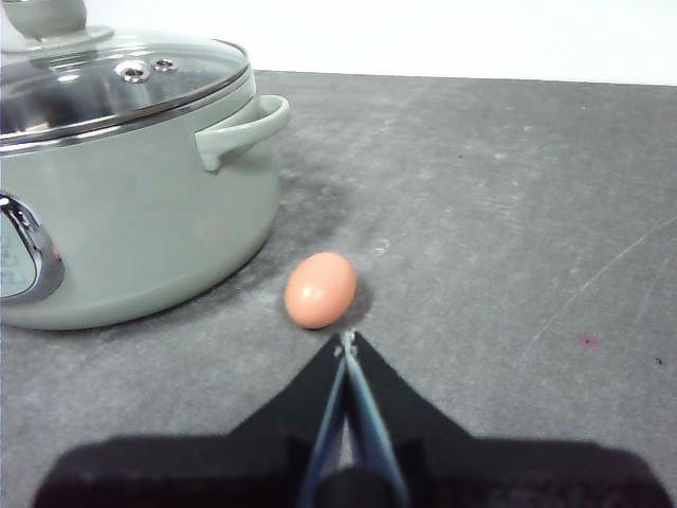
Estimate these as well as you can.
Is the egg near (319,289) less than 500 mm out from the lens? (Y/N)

Y

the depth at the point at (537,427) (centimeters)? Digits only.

24.1

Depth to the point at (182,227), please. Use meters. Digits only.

0.291

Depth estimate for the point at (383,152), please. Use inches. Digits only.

20.9

